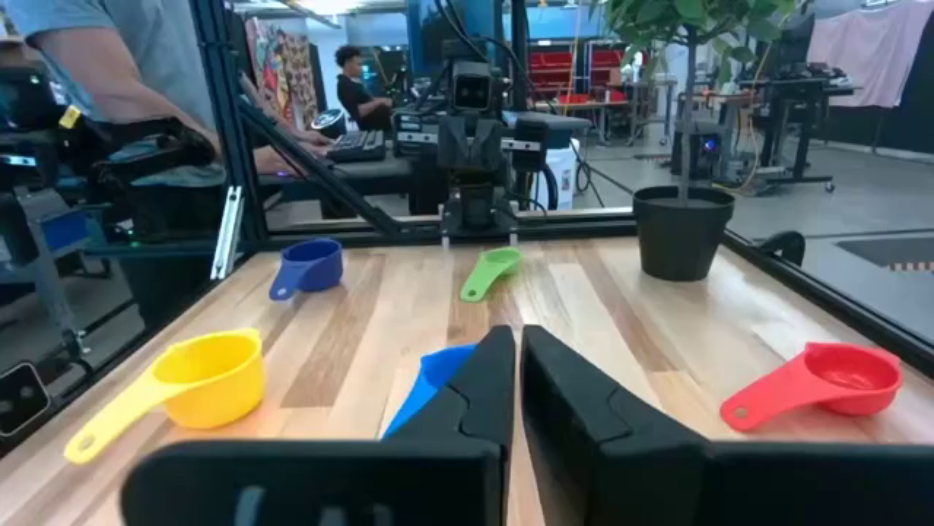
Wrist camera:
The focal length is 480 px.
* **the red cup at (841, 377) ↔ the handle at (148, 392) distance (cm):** 52
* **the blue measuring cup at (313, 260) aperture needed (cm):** 8
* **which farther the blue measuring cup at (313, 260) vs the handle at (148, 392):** blue measuring cup
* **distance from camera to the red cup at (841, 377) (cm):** 37
